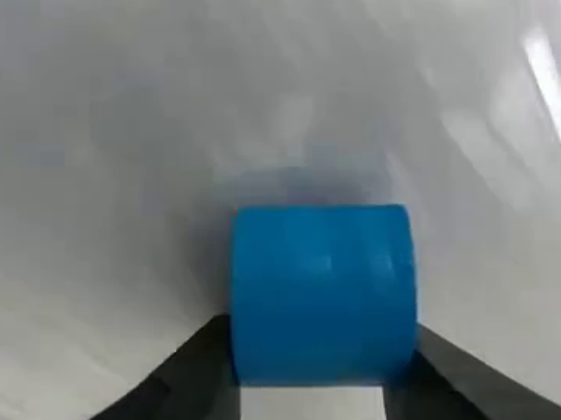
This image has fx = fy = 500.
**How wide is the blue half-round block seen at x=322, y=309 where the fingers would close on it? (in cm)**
~2.9 centimetres

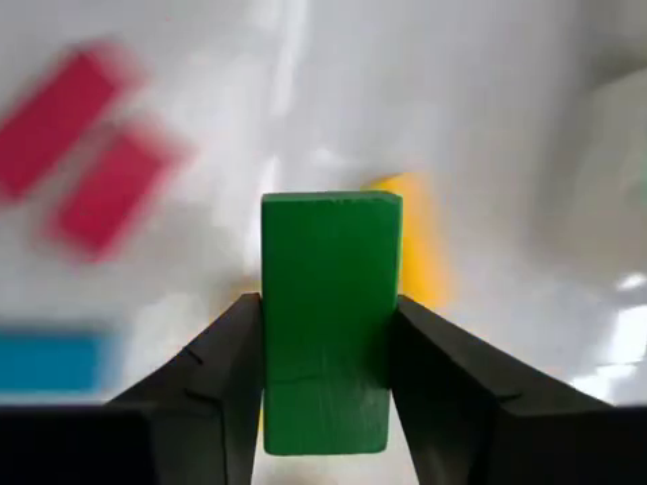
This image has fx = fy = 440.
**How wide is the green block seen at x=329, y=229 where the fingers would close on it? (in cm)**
~2.6 centimetres

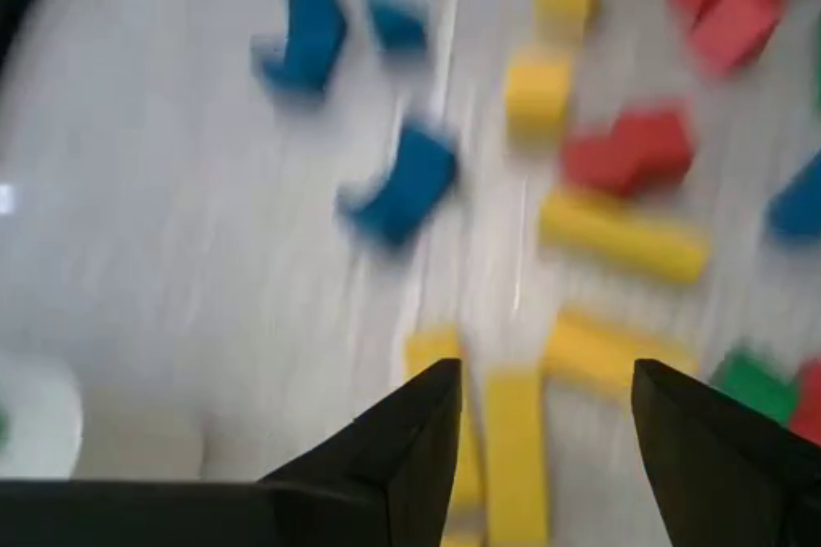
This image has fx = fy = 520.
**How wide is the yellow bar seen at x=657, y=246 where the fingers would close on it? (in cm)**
~2.3 centimetres

